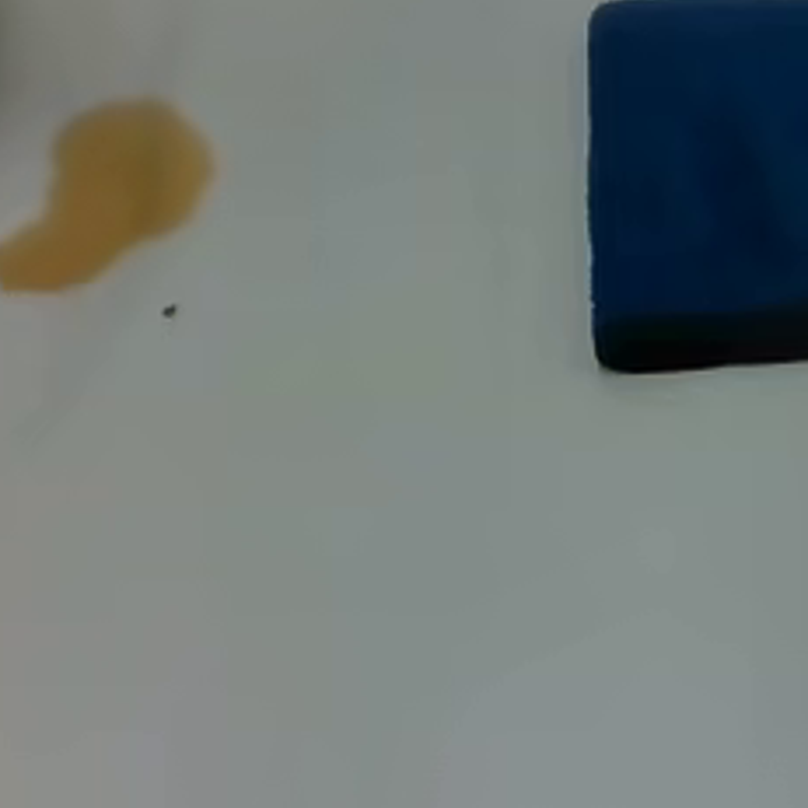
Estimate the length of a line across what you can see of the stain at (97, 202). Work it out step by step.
True size: about 7.4 cm
Opposite edges: (7, 293), (183, 117)
Apparent size = sqrt((183 - 7)^2 + (293 - 117)^2) = 249 px
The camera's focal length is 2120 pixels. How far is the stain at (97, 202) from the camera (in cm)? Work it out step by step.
Distance from the camera = focal length * true size / apparent size = 2120 * 7.4 / 249 = 63.0 cm
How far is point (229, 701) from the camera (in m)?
0.53
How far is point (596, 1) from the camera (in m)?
0.65
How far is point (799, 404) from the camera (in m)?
0.57
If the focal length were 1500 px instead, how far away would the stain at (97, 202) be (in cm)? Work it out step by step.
Distance from the camera = focal length * true size / apparent size = 1500 * 7.4 / 249 = 44.6 cm
